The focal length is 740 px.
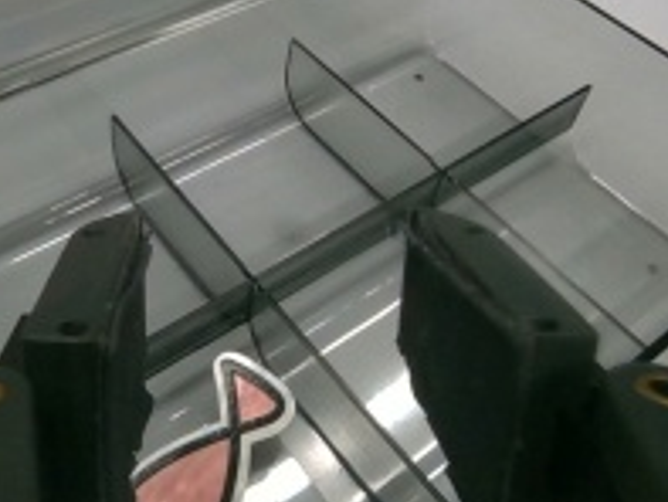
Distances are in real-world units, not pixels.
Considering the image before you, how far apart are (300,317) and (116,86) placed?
73mm

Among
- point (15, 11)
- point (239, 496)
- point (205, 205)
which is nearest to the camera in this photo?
point (239, 496)

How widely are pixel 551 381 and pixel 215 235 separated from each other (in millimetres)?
100

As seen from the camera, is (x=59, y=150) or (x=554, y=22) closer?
(x=59, y=150)

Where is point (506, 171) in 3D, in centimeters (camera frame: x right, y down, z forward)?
(4.9, -2.3, 22.7)

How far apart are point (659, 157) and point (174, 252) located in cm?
13.1

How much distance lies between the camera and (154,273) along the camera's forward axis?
0.181 meters

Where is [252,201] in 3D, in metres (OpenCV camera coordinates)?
(-0.023, -0.014, 0.202)

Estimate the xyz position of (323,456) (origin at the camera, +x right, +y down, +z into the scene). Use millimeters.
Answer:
(-3, 44, 163)

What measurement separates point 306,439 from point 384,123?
0.082 metres

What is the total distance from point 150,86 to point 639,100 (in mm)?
128

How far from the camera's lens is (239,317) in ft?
0.545

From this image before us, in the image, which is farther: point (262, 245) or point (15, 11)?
point (15, 11)

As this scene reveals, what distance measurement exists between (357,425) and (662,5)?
0.229 meters

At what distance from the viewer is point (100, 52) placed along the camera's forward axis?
166 mm

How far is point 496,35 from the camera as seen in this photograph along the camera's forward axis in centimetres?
23.3

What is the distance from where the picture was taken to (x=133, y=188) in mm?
186

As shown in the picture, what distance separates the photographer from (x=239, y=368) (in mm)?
165

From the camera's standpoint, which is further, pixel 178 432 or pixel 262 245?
pixel 262 245

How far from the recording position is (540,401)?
2.93 inches

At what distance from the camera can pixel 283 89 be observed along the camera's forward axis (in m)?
0.220

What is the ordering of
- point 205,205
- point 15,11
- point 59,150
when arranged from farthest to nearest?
point 15,11 → point 205,205 → point 59,150

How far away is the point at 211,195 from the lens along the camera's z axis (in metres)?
0.200
